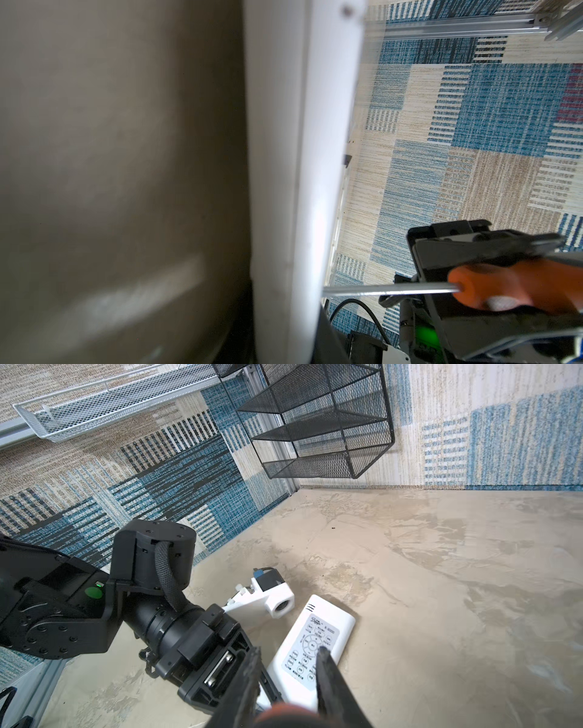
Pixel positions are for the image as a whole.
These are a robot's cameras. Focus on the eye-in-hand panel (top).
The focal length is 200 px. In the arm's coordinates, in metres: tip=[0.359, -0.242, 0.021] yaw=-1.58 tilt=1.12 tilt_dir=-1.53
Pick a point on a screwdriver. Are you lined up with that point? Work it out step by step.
Screwdriver: at (520, 289)
Where the gripper would land if lowered vertically: (259, 285)
Offset right in the image ≈ 0.057 m
Offset up in the image ≈ -0.004 m
Image right, in the arm's axes = (cos(yaw), sin(yaw)) = (cos(-1.58), sin(-1.58)) = (-0.009, -1.000)
Image up, in the arm's axes = (-sin(yaw), cos(yaw)) = (1.000, -0.009)
Move = offset right × image right + offset up × image up = 0.057 × (-0.009, -1.000) + (-0.004) × (1.000, -0.009) = (-0.005, -0.057) m
Target = tip + move = (0.359, -0.242) + (-0.005, -0.057) = (0.354, -0.299) m
Length of the move = √((-0.005)² + (-0.057)²) = 0.057 m
Lined up (within 0.02 m)? 0.057 ≥ 0.02, so no
